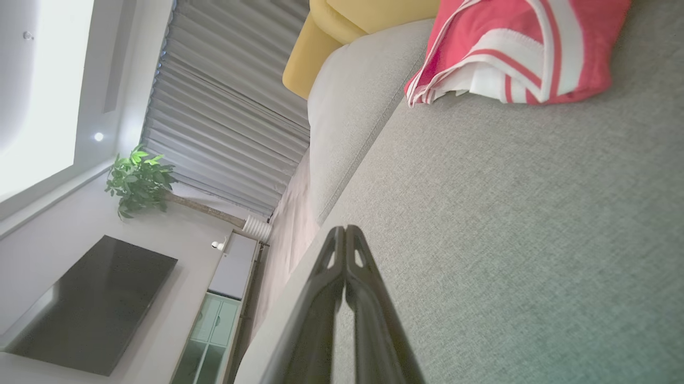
Operator: Check whether the distance from the camera to the spot at pixel (x=133, y=89) is below 2 metres. True or false?
Robot: false
Operator: Out of the garment at pixel (x=512, y=48) and the spot at pixel (x=250, y=210), which is closer in?
Robot: garment at pixel (x=512, y=48)
Operator: What depth does the camera see the plant at pixel (x=140, y=181) at (metres)? Leave out the unit.
Robot: 2.95
